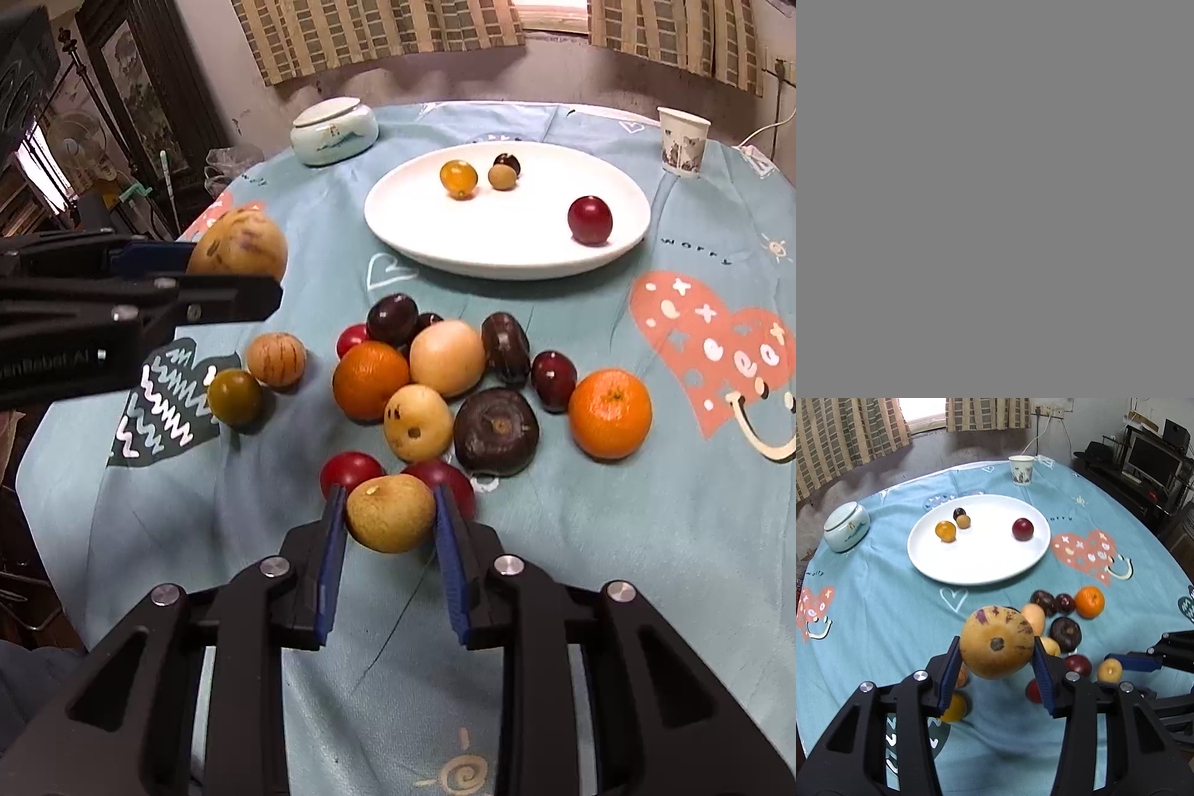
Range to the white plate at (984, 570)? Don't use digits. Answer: thirty centimetres
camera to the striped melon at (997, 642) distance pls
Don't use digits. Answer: ten centimetres
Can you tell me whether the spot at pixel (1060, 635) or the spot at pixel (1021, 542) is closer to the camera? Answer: the spot at pixel (1060, 635)
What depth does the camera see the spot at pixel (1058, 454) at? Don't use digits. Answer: ninety-eight centimetres
